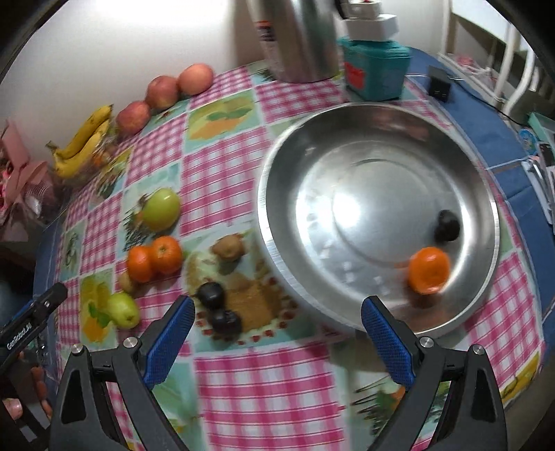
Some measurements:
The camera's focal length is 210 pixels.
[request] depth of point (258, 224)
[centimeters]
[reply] That's 16.4 centimeters.
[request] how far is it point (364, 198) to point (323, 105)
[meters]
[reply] It comes to 0.153 meters.
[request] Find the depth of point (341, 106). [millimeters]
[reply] Estimated at 191 millimeters.
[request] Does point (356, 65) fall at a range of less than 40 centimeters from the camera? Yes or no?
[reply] yes
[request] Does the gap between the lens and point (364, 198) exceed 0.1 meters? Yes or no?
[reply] yes
